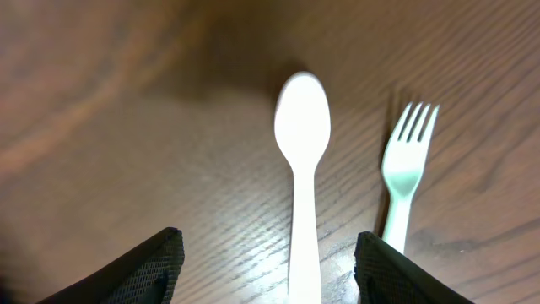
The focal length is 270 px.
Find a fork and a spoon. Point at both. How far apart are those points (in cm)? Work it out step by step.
Fork: at (406, 153), depth ≈ 17.0 cm
Spoon: at (302, 111), depth ≈ 16.4 cm
Difference in the image plane ≈ 7.0 cm
Depth difference = 17.0 - 16.4 = 0.6 cm
Distance = sqrt(difference in the image plane^2 + depth difference^2) = sqrt(7.0^2 + 0.6^2) = 7.0 cm
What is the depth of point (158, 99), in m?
0.17
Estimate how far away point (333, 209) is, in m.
0.18
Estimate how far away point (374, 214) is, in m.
0.18
